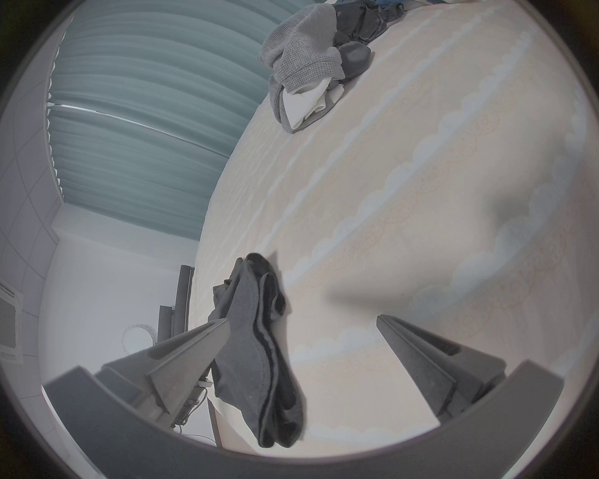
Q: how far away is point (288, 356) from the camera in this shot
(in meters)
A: 0.139
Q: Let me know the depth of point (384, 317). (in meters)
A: 0.081
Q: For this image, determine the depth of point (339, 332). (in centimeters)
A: 10.7
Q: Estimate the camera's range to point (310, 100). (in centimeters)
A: 17.1
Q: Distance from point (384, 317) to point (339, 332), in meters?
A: 0.040
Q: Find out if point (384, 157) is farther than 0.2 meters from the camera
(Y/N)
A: N
